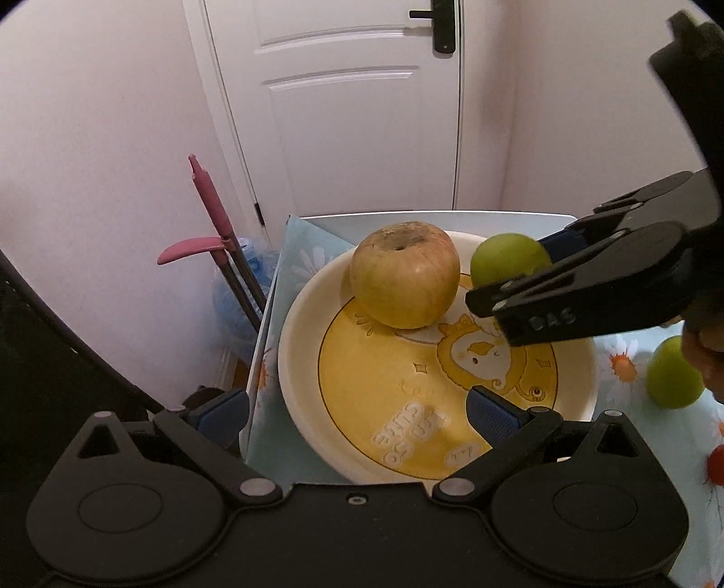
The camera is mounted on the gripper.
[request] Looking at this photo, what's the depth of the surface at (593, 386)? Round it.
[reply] It's roughly 0.16 m from the lens.
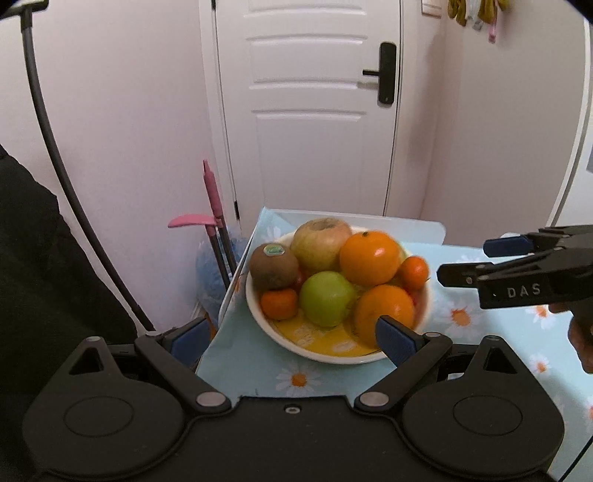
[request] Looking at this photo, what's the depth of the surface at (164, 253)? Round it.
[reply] It's roughly 0.92 m from the lens.
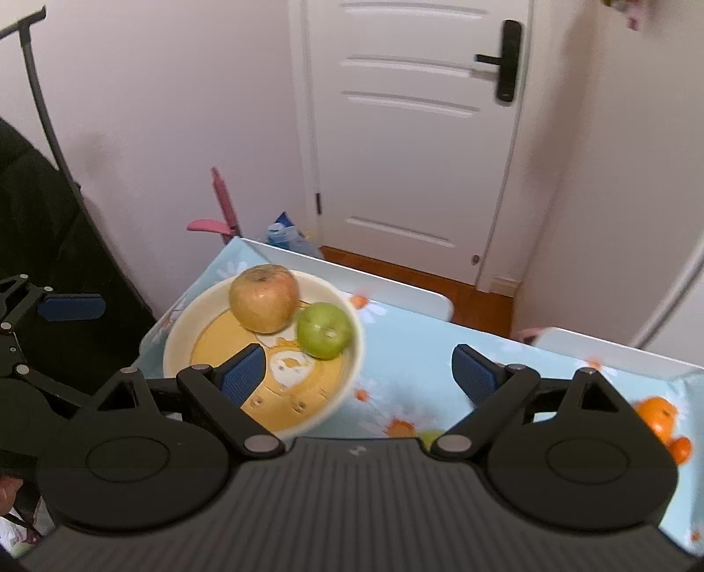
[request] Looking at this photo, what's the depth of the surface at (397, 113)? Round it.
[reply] It's roughly 1.06 m from the lens.
